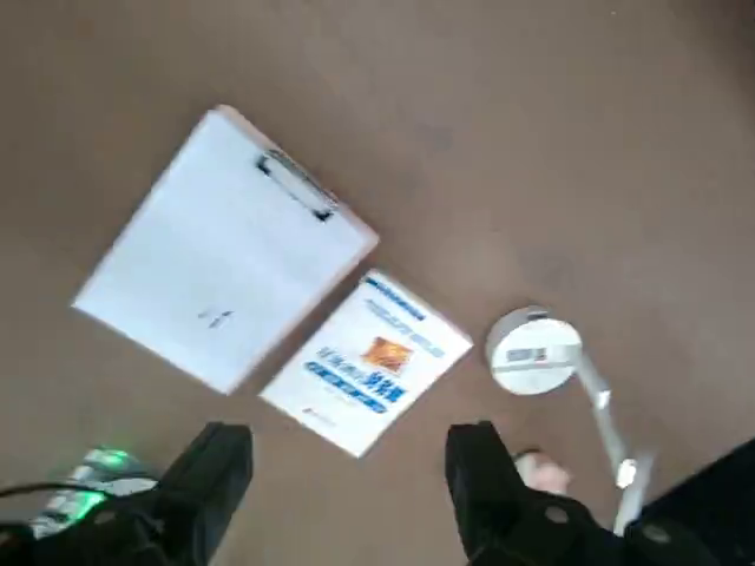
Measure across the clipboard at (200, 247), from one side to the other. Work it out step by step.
Real size ≈ 22.4 cm
Opposite edges: (145, 200), (293, 328)
Size in the image = √((293 - 145)² + (328 - 200)²) = 196 px
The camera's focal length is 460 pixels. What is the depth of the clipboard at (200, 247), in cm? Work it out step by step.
Depth = focal length × real size / size in the image = 460 × 22.4 / 196 = 52.6 cm
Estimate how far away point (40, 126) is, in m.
0.463
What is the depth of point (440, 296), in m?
0.580
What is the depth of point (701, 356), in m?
0.650
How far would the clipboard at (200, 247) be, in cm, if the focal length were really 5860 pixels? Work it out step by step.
Depth = focal length × real size / size in the image = 5860 × 22.4 / 196 = 669.7 cm
